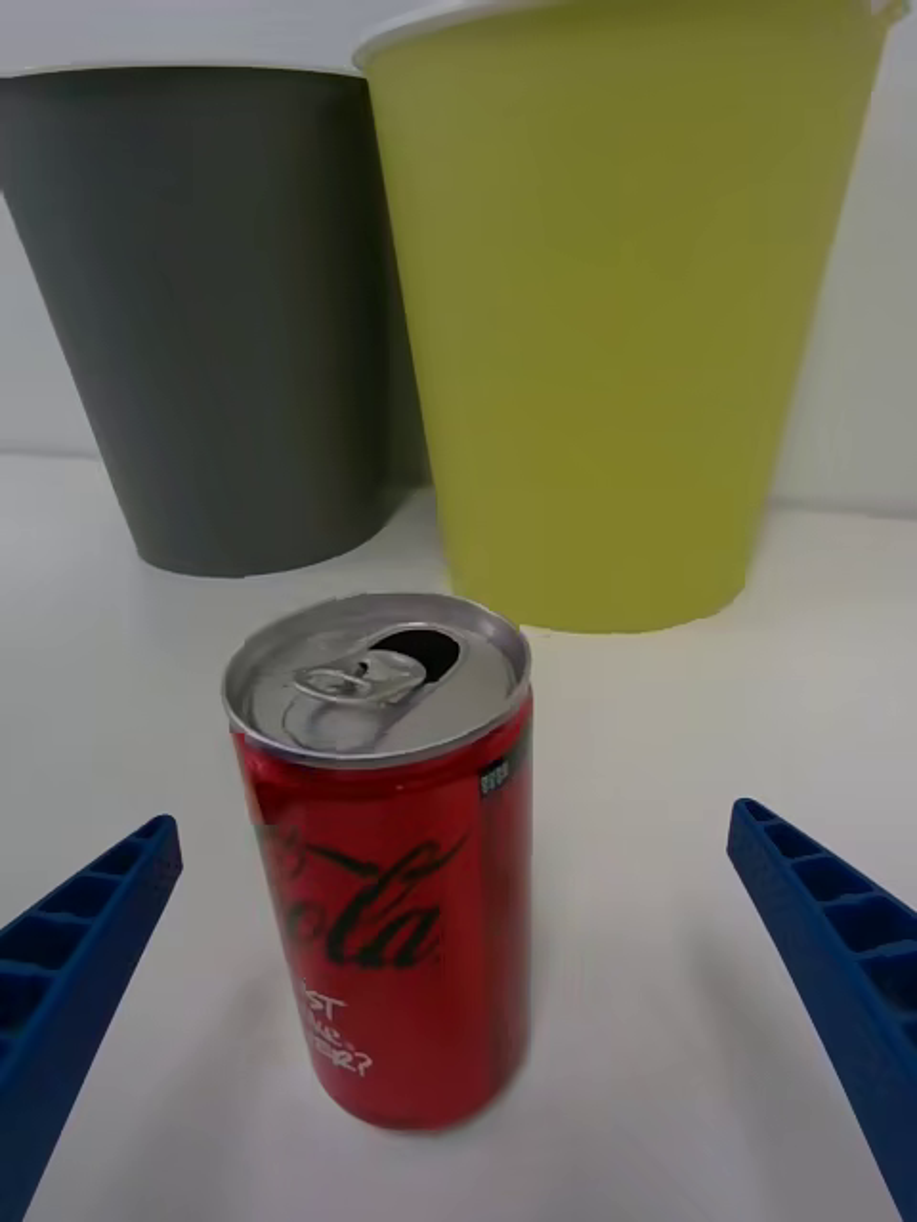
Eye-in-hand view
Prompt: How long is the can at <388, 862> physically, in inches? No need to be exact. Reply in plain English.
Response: The length of the can at <388, 862> is about 4 in.

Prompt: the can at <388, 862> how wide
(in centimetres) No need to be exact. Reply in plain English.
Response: The span of the can at <388, 862> from edge to edge is 5 cm.

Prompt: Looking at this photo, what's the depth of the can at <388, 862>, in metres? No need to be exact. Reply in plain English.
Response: The distance from the camera to the can at <388, 862> is 0.11 m.

